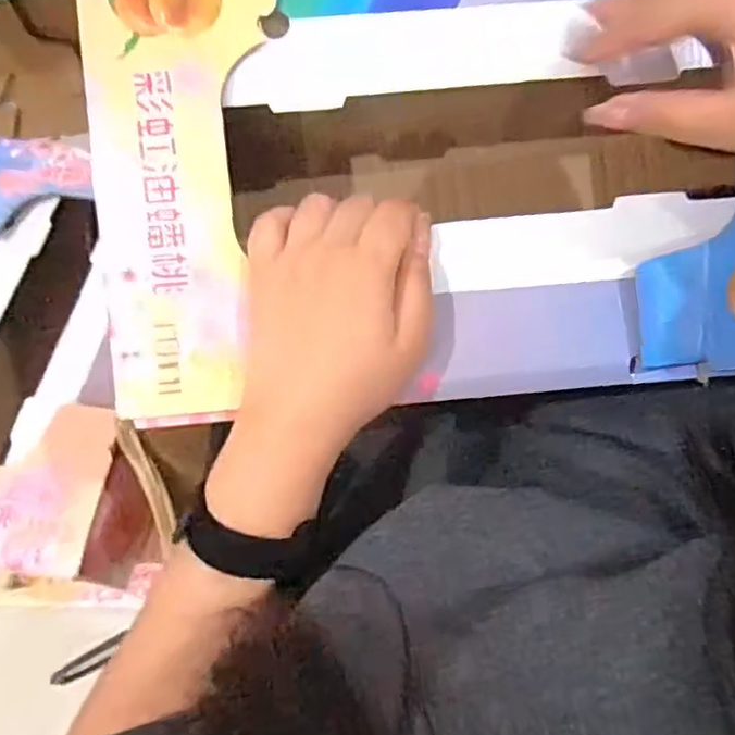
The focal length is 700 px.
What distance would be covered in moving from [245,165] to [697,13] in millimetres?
267

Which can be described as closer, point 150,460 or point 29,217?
point 150,460

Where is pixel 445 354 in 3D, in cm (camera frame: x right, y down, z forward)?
(4.1, -0.7, 36.2)

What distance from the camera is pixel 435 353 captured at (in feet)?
1.185

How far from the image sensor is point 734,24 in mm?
239

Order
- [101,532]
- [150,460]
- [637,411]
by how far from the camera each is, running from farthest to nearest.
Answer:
1. [101,532]
2. [150,460]
3. [637,411]

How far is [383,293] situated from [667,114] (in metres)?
0.147

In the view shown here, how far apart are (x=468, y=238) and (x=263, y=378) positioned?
12.6cm

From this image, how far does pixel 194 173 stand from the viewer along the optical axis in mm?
355

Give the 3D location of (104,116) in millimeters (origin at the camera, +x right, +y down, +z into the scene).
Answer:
(-131, -127, 356)

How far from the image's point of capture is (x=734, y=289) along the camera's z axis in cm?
33.9

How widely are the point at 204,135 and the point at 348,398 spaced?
153 millimetres

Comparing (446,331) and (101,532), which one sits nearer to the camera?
(446,331)

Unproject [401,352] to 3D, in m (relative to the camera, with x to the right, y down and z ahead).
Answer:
(0.017, -0.008, 0.332)

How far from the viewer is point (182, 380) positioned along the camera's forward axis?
369mm

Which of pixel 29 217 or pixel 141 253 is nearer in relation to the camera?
pixel 141 253

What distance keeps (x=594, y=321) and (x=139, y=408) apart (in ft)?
0.787

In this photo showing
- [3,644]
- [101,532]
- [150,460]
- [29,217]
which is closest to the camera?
[150,460]

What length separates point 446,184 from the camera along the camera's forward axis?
43.4cm

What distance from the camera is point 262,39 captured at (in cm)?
34.9

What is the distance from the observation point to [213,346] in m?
0.366

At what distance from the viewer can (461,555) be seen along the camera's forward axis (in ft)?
0.912

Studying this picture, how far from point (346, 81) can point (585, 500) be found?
242mm
